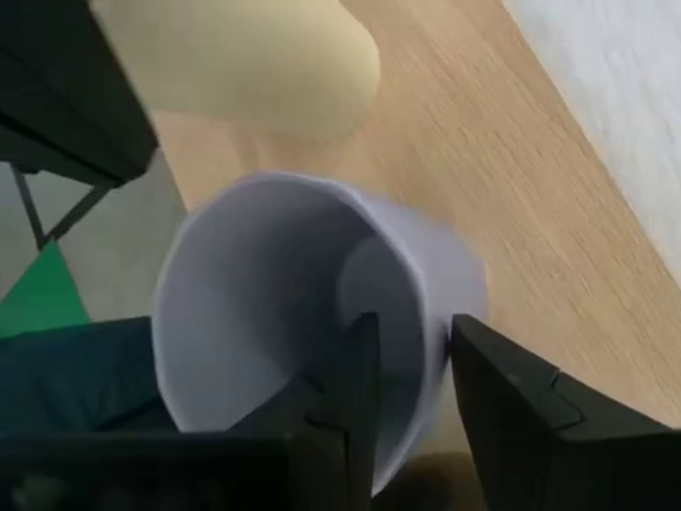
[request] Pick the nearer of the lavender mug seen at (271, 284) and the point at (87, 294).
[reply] The lavender mug seen at (271, 284).
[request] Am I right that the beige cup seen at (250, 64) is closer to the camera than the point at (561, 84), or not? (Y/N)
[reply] Y.
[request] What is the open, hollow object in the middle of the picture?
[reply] A pale lavender cup
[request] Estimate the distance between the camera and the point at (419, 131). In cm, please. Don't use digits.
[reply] Twenty centimetres.
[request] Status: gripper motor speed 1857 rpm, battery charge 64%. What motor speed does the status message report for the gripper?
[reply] 1857 rpm
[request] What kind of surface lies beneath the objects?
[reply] They are on a light brown surface with a wood grain.
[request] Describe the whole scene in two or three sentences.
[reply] A black gripper has its fingers around the wall of a pale lavender cup, with one finger inside the cup's open mouth. A smooth cream-coloured object with a rounded end sits nearby on a light wood-look surface. Dark shapes, a patch of green and a grey floor can be seen on the left.
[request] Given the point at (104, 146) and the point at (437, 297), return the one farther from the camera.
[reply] The point at (437, 297).
